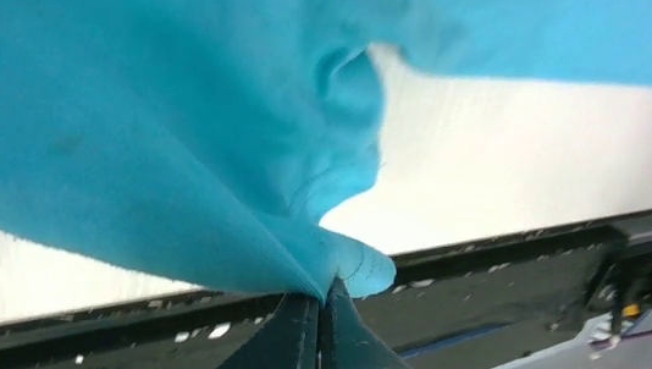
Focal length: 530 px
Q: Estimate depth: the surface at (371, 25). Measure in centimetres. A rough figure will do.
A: 19 centimetres.
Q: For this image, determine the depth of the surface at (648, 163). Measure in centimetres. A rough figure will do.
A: 36 centimetres.
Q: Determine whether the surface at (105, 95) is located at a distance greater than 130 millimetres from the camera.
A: Yes.
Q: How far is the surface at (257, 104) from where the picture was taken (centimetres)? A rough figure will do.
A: 18 centimetres.
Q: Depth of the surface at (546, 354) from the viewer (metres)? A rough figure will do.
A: 0.46 metres.
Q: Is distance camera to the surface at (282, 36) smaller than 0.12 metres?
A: No.
